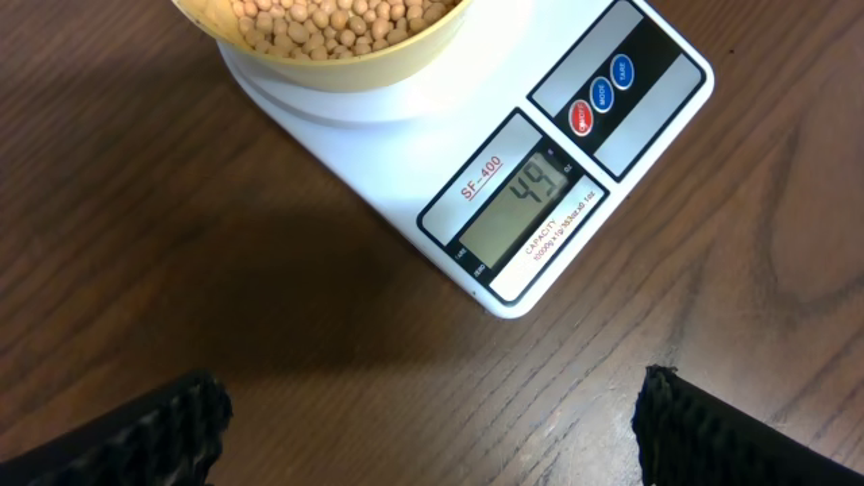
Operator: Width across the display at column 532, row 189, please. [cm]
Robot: 1.9
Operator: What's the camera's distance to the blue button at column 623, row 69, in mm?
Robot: 191
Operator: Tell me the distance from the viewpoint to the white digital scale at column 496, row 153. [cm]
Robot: 18.2
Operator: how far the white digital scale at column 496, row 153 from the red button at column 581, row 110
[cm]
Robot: 4.3
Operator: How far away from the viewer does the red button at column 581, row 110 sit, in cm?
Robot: 18.8
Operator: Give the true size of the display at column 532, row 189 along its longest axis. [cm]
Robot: 5.0
